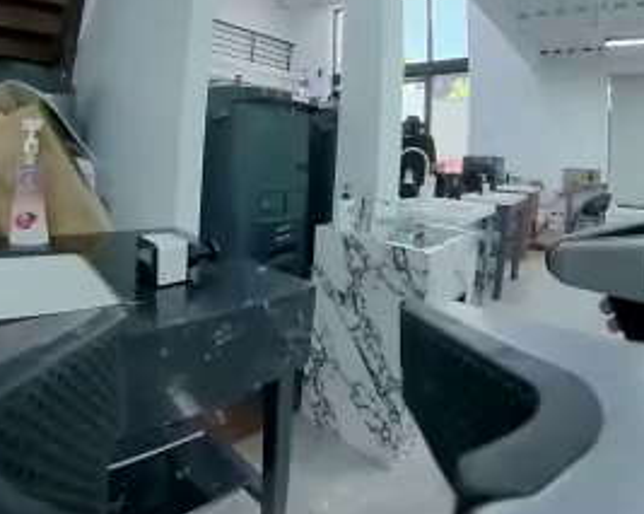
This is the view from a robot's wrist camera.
[INFO] depth at the spot at (290, 389): 0.7 metres
[INFO] range to the spot at (273, 302): 0.6 metres
[INFO] the spot at (570, 1) → the spot at (290, 389) length: 4.9 metres
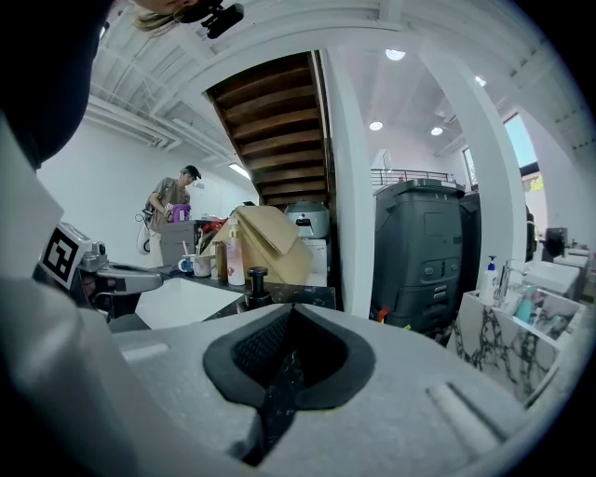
[INFO] depth at the spot at (389, 172): 4.4 metres
[INFO] range to the spot at (277, 189): 2.4 metres
[INFO] the spot at (336, 270) → the spot at (277, 189) length: 1.6 metres
